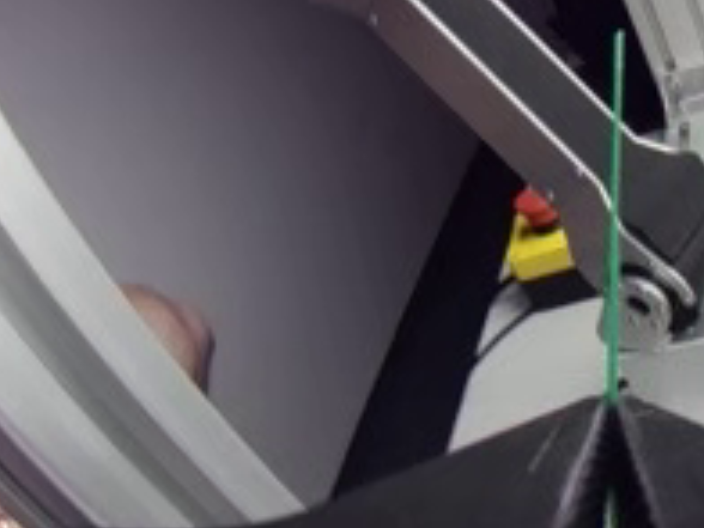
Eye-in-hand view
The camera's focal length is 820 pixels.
Query: Work out how far the surface at x=360, y=66 is from the surface at x=109, y=23. Measure in metres. A rough figure will do. Just the number.
Result: 0.8
Query: How much distance separates the camera from the surface at x=235, y=264 (metres)? A rough figure will do. Just the number.
Result: 1.6
Query: How far off is the surface at x=88, y=131 from the surface at x=235, y=264 (metres)? A rough figure will do. Just the number.
Result: 0.4
Query: What's the camera depth reading for the surface at x=346, y=170 (metres)? A rough figure will do. Just the number.
Result: 1.9
Query: Need depth of the surface at x=88, y=131 from the camera. Measure in metres. A rough figure will do. Just the number.
Result: 1.3
